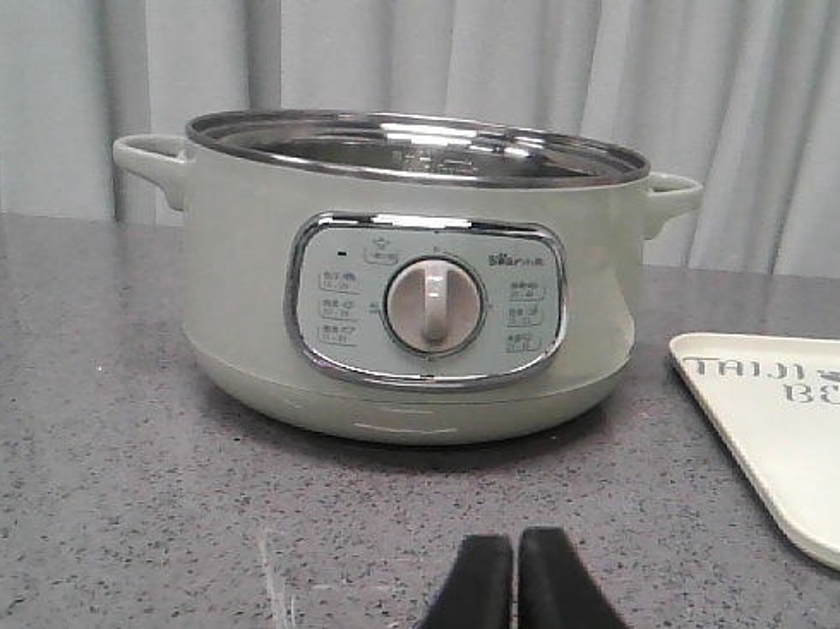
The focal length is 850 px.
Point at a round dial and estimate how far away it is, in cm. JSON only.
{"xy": [434, 300], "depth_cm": 33.7}
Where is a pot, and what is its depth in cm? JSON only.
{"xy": [408, 278], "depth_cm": 34.1}
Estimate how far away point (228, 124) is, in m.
0.46
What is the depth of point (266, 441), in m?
0.40
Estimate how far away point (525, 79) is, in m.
0.76
